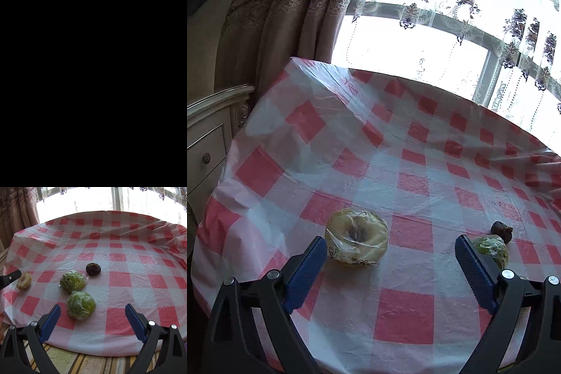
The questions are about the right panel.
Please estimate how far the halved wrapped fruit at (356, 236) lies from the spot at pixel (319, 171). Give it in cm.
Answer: A straight line from the halved wrapped fruit at (356, 236) to the spot at pixel (319, 171) would be 14.8 cm long.
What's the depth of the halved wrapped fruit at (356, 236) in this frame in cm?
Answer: The halved wrapped fruit at (356, 236) has a depth from the camera of 16.6 cm.
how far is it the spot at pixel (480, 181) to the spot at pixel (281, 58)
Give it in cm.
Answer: Straight-line distance, the spot at pixel (480, 181) to the spot at pixel (281, 58): 71.4 cm.
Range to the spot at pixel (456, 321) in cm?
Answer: Relative to the camera, the spot at pixel (456, 321) sits at a depth of 12.8 cm.
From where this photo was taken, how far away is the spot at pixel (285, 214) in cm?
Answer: The camera is separated from the spot at pixel (285, 214) by 20.2 cm.
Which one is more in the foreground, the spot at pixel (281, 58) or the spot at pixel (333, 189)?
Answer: Weighing the spot at pixel (281, 58) against the spot at pixel (333, 189) for camera distance, the nearer is the spot at pixel (333, 189).
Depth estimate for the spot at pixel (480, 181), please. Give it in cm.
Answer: Seen from the camera, the spot at pixel (480, 181) lies at a depth of 38.2 cm.
